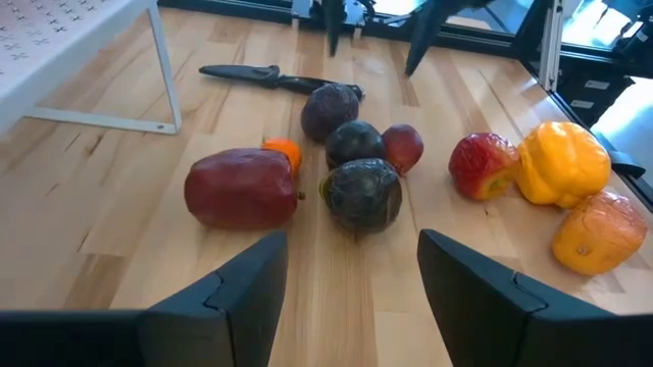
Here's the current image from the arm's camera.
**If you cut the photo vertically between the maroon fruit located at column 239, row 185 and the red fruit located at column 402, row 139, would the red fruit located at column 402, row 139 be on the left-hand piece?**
no

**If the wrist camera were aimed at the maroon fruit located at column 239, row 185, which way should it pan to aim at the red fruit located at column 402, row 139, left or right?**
right

